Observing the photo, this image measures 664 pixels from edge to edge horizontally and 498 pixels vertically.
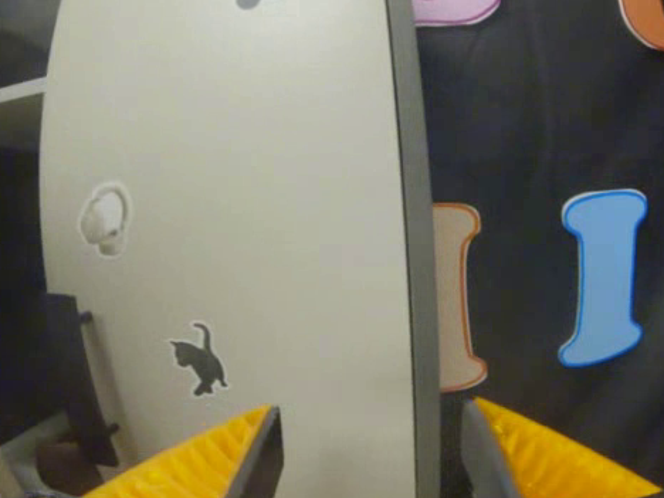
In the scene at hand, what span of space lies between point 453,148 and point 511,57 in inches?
6.60

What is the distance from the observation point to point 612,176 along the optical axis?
52.8 cm

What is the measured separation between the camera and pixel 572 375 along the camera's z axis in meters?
0.574

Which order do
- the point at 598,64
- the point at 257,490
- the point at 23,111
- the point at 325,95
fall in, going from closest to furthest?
the point at 257,490, the point at 325,95, the point at 23,111, the point at 598,64

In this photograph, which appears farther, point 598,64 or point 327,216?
point 598,64

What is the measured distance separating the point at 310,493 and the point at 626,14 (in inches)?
30.31

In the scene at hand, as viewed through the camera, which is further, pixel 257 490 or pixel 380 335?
pixel 380 335

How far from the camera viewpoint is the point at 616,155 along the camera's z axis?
1.716 ft

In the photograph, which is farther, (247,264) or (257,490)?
(247,264)

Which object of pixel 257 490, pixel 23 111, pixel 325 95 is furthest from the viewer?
pixel 23 111

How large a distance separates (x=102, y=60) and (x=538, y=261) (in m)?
0.547

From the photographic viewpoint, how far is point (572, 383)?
1.892 feet

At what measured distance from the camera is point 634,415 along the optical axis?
22.73 inches

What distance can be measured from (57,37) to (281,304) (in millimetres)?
262

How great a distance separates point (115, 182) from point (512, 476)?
0.260 meters

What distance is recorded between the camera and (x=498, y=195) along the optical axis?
54.9cm

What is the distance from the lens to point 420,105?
0.236m

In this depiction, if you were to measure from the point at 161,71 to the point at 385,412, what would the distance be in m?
0.269

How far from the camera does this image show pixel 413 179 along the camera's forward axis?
0.784ft

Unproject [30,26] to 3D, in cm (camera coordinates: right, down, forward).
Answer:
(-38.2, -29.9, 40.8)

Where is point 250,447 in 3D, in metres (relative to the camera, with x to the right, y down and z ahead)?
(-0.025, 0.066, 0.121)

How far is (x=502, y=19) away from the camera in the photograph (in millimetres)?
514

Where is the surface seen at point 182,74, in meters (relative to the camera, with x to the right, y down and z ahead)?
(-0.092, -0.117, 0.245)
